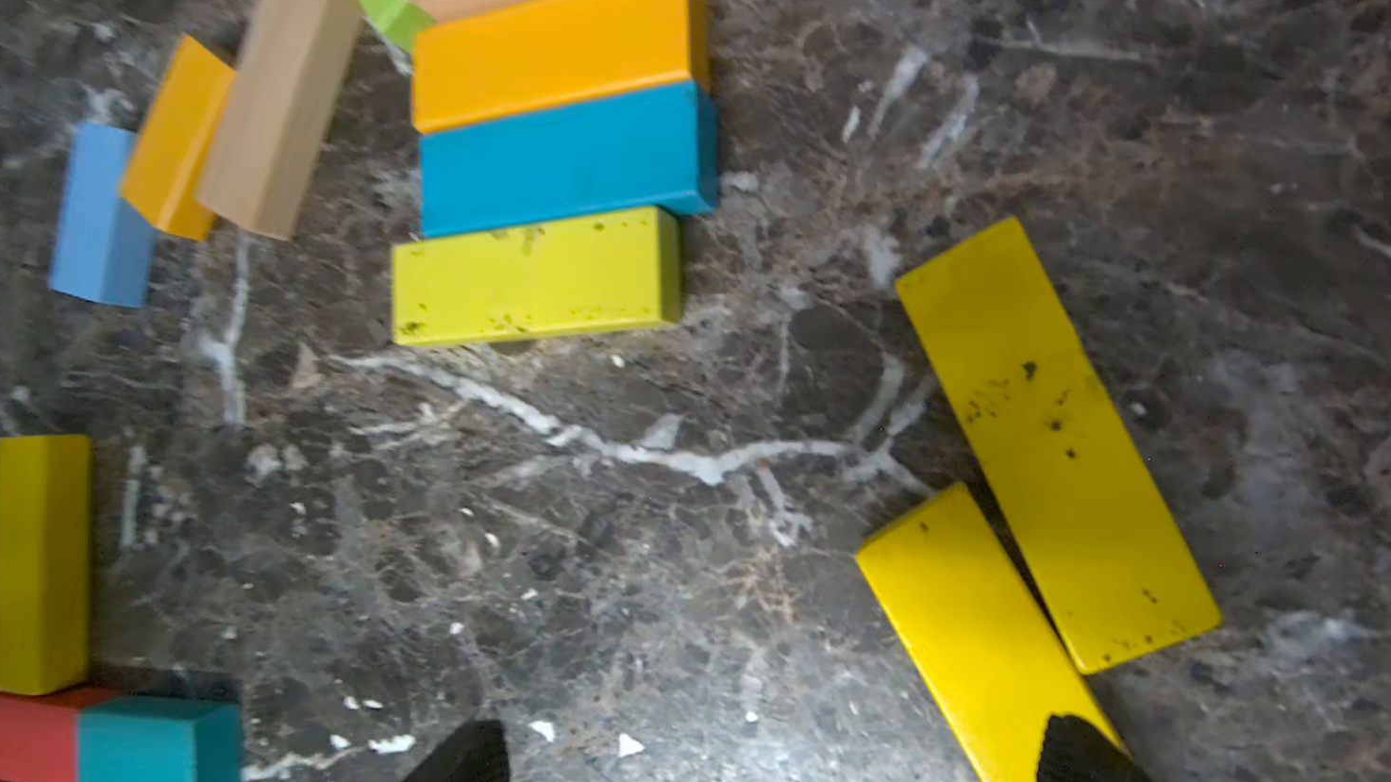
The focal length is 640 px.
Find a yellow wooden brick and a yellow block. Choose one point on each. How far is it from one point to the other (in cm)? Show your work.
Yellow wooden brick: pixel (995, 667), depth ~ 14.1 cm
Yellow block: pixel (1102, 545), depth ~ 13.5 cm
Offset across the image ~ 3.4 cm
Depth offset = 14.1 - 13.5 = 0.6 cm
Straight-line distance = sqrt(offset across the image**2 + depth offset**2) = sqrt(3.4**2 + 0.6**2) = 3.5 cm
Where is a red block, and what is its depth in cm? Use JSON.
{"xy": [26, 730], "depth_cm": 23.6}
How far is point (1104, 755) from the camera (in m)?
0.083
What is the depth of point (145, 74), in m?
0.252
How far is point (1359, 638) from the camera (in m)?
0.133
